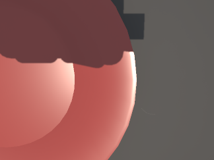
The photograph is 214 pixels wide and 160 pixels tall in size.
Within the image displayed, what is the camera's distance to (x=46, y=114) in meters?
0.22

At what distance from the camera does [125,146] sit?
0.24m

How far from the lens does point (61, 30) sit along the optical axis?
0.20m

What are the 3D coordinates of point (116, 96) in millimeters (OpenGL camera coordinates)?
(6, -11, -209)

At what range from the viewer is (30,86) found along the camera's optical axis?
21.5 cm

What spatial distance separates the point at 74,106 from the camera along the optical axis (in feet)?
0.72

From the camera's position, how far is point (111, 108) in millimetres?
212

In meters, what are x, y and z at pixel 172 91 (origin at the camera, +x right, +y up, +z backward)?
(0.047, -0.008, -0.225)

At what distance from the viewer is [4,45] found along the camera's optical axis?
0.20m

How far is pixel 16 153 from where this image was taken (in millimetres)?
229

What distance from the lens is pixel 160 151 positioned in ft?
0.79

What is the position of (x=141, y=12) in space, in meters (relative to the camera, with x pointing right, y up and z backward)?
(0.023, 0.046, -0.206)
